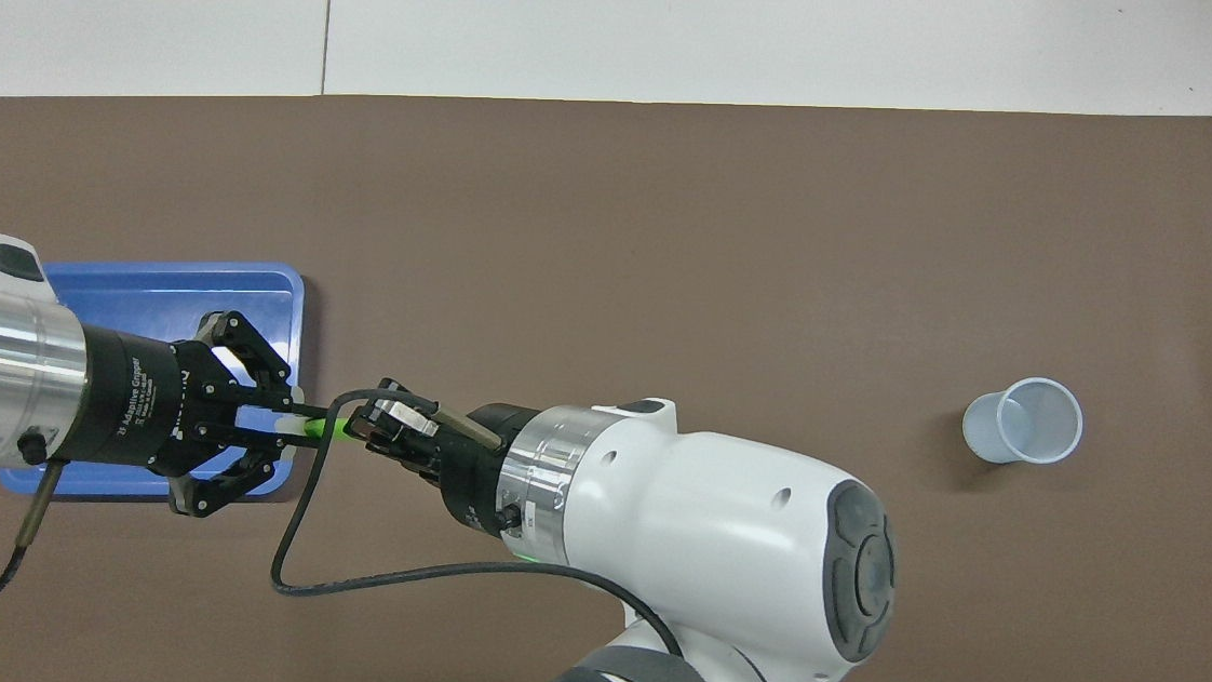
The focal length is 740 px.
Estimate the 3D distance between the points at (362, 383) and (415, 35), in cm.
44.9
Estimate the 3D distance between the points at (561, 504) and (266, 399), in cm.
27.0
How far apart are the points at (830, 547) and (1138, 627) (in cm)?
79.0
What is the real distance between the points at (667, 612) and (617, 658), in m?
0.03
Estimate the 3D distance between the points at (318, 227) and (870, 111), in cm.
69.8
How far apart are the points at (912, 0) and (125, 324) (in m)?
1.06
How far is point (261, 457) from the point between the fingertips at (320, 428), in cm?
5.6
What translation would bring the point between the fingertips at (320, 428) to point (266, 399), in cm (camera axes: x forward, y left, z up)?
-5.4, 1.4, 2.3
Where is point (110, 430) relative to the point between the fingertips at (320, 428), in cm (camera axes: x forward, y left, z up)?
-15.7, 4.7, 0.7
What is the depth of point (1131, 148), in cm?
93.0
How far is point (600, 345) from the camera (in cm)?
89.1
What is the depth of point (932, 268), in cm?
90.4
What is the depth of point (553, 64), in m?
0.94
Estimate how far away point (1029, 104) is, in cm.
93.4
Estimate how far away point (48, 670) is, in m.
0.82
